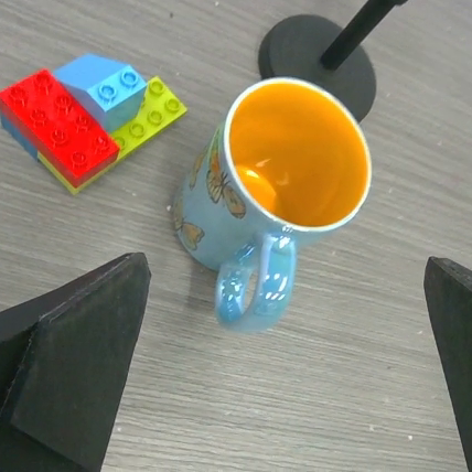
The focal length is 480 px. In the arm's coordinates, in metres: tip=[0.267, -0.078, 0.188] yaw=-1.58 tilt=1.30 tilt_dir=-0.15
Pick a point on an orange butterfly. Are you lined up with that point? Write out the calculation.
Orange butterfly: pixel (191, 229)
Where the gripper would land if it went straight down: (160, 336)
Error right in the image ≈ 0.004 m
Error up in the image ≈ 0.059 m
Image right, in the arm's axes = (cos(yaw), sin(yaw)) = (cos(-1.58), sin(-1.58)) = (-0.009, -1.000)
Image up, in the arm's axes = (-sin(yaw), cos(yaw)) = (1.000, -0.009)
Move = error right * image right + error up * image up = 0.004 * (-0.009, -1.000) + 0.059 * (1.000, -0.009) = (0.059, -0.005) m
New position = tip + move = (0.267, -0.078) + (0.059, -0.005) = (0.326, -0.083) m
Distance to move = sqrt(0.059^2 + (-0.005)^2) = 0.059 m
Lined up (within 0.02 m)? 0.059 >= 0.02, so no
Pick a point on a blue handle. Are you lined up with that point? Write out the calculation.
Blue handle: pixel (268, 256)
Where the gripper would land if it went straight down: (160, 336)
Error right in the image ≈ 0.027 m
Error up in the image ≈ 0.027 m
Image right, in the arm's axes = (cos(yaw), sin(yaw)) = (cos(-1.58), sin(-1.58)) = (-0.009, -1.000)
Image up, in the arm's axes = (-sin(yaw), cos(yaw)) = (1.000, -0.009)
Move = error right * image right + error up * image up = 0.027 * (-0.009, -1.000) + 0.027 * (1.000, -0.009) = (0.027, -0.027) m
New position = tip + move = (0.267, -0.078) + (0.027, -0.027) = (0.294, -0.105) m
Distance to move = sqrt(0.027^2 + (-0.027)^2) = 0.038 m
Lined up (within 0.02 m)? 0.038 >= 0.02, so no
